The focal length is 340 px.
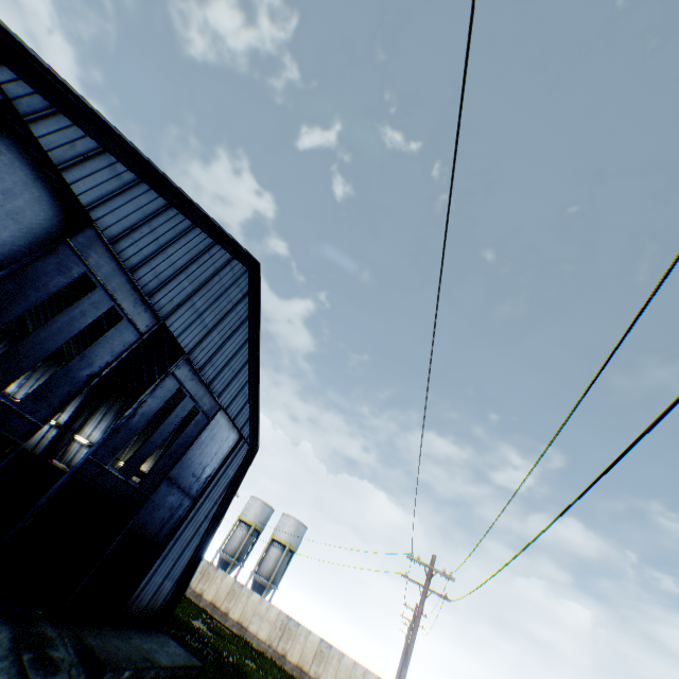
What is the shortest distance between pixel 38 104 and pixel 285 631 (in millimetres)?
43610

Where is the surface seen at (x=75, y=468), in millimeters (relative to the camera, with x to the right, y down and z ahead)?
(-10029, 4903, 12914)

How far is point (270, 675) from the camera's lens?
26922 mm

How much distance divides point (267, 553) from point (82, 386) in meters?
41.8

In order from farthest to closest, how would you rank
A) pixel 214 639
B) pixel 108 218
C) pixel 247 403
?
pixel 214 639, pixel 247 403, pixel 108 218

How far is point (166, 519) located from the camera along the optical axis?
1811 cm

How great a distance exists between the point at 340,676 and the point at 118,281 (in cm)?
3917

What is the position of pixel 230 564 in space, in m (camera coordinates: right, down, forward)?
(-14.08, 29.20, 43.97)

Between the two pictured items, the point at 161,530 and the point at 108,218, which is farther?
the point at 161,530

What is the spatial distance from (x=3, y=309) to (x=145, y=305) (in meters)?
4.42

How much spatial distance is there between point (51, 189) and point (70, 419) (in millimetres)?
25028

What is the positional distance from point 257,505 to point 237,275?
41.0m

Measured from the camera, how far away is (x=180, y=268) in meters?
15.1

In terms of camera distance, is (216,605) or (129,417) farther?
(216,605)

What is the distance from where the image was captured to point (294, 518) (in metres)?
46.6

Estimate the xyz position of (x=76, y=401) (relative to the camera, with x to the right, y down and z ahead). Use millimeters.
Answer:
(-23239, 5493, 30047)

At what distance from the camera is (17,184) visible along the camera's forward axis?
9.95 metres

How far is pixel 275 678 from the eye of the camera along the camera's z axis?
26.2 m

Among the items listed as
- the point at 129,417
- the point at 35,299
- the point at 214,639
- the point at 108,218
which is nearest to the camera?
the point at 35,299

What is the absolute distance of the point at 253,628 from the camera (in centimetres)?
3456

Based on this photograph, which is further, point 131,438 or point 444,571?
point 444,571

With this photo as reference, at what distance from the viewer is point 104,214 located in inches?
464

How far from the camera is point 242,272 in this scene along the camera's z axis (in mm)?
18656
